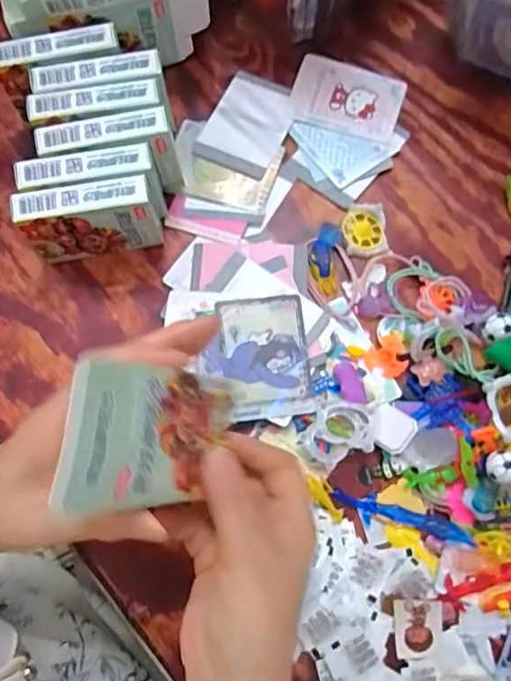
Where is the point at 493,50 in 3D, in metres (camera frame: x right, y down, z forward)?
(0.185, -0.223, 0.451)

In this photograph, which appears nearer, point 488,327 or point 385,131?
point 488,327

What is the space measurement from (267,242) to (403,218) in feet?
0.360

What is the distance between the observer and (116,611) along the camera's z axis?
41.2 centimetres

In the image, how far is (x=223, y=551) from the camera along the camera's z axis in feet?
0.871

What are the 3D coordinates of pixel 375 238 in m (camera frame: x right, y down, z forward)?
(0.092, -0.077, 0.431)

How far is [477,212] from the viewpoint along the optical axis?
443 millimetres

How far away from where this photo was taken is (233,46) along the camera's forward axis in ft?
1.603

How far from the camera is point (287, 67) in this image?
18.98 inches

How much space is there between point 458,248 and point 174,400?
0.279 meters

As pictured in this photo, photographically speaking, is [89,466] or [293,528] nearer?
[89,466]

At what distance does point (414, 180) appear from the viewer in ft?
1.485

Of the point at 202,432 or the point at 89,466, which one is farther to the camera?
the point at 202,432

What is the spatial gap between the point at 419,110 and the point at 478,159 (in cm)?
6.4

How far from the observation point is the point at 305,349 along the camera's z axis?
0.396 meters

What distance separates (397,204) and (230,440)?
0.815 feet

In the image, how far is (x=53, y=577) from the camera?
41.6cm

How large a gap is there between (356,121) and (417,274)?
141 millimetres

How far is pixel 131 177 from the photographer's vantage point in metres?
0.376

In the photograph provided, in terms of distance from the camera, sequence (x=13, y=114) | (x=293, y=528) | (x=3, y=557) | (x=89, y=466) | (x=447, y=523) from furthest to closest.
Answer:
(x=13, y=114)
(x=3, y=557)
(x=447, y=523)
(x=293, y=528)
(x=89, y=466)

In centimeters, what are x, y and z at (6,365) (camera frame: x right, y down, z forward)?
(-18.7, 1.9, 40.7)

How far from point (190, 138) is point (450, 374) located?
27.8 cm

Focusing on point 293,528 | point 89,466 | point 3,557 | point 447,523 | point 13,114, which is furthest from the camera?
point 13,114
